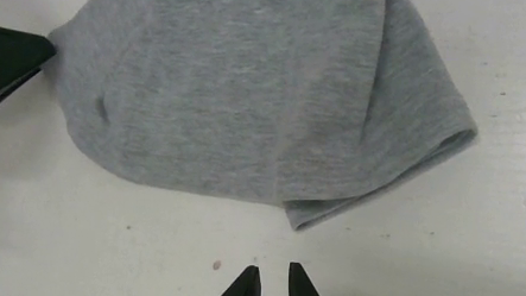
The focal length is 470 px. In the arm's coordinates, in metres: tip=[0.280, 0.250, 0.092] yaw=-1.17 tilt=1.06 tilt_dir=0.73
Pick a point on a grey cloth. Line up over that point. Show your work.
Grey cloth: pixel (252, 62)
Going straight down, the gripper lands at: (359, 270)
Offset right in the image ~ -0.054 m
Offset up in the image ~ 0.108 m
Image right, in the arm's axes = (cos(yaw), sin(yaw)) = (cos(-1.17), sin(-1.17)) = (0.390, -0.921)
Image up, in the arm's axes = (-sin(yaw), cos(yaw)) = (0.921, 0.390)
Move = offset right * image right + offset up * image up = -0.054 * (0.390, -0.921) + 0.108 * (0.921, 0.390) = (0.078, 0.092) m
Goal = tip + move = (0.280, 0.250) + (0.078, 0.092) = (0.358, 0.342) m
Length of the move = sqrt(0.078**2 + 0.092**2) = 0.121 m
Lined up to begin with (within 0.02 m)? 0.121 >= 0.02, so no
